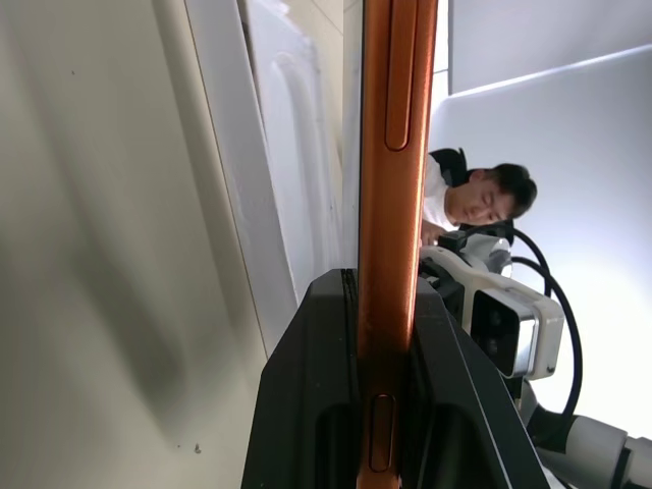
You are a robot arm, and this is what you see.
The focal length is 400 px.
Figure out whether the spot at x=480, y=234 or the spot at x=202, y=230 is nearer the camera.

The spot at x=202, y=230 is nearer.

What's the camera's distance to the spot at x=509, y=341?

0.217 m.

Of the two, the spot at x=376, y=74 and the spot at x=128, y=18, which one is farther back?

It would be the spot at x=128, y=18.

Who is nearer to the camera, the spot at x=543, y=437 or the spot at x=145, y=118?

Looks like the spot at x=145, y=118.

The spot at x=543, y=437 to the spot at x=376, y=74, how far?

They're about 0.399 m apart.

